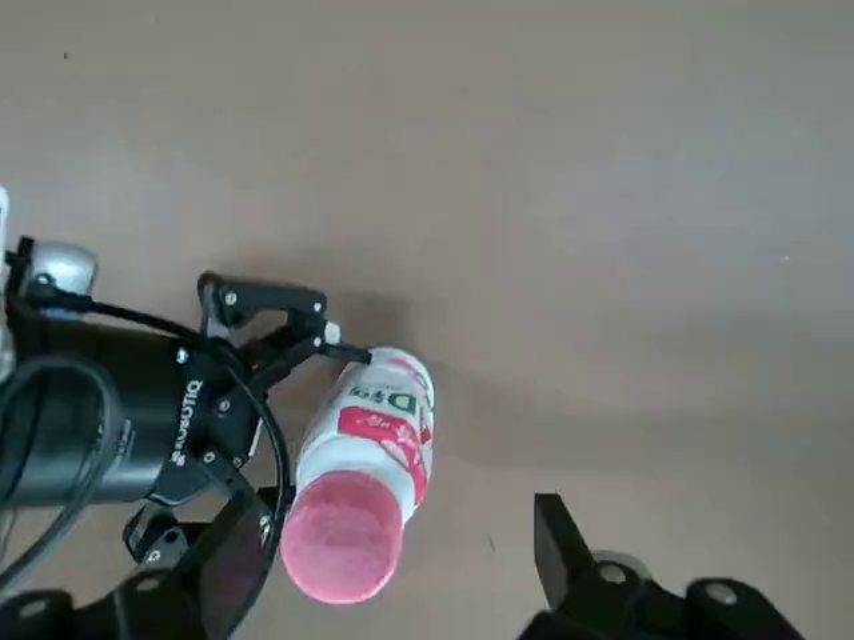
To line up with the pink cap, the gripper must shift left.
The gripper's remaining advance to be level with the pink cap is 0.6 inches.
